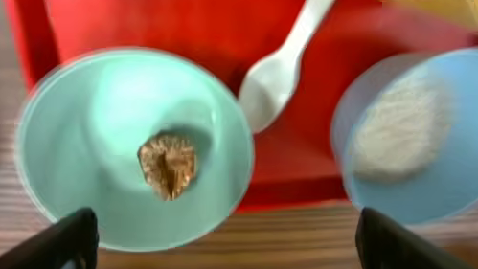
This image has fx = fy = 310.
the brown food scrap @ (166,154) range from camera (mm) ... 187
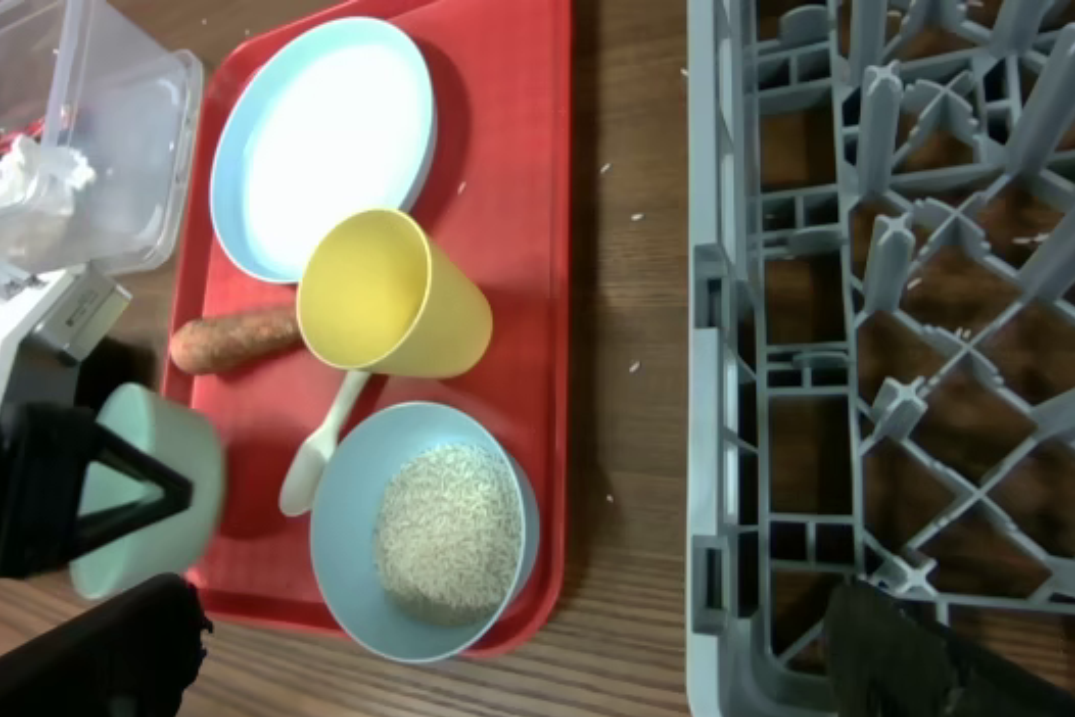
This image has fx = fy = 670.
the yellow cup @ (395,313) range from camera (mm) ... 352
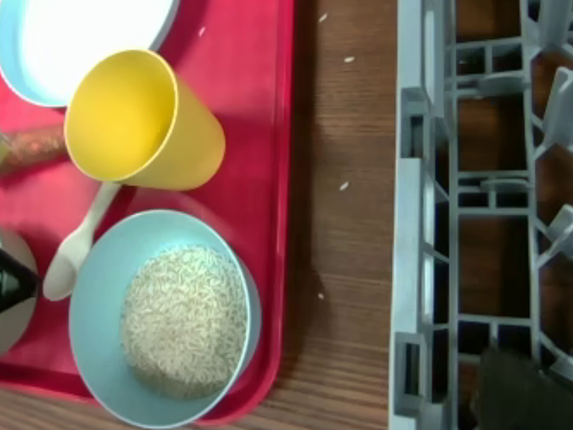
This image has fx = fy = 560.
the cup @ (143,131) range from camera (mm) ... 356
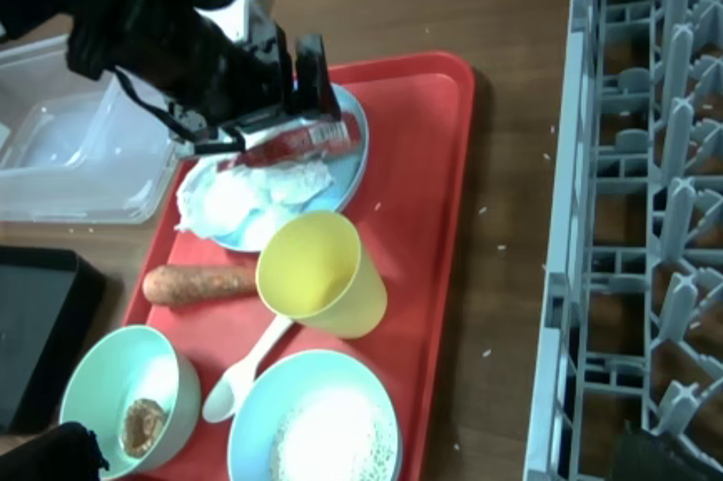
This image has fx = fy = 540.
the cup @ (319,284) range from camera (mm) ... 403
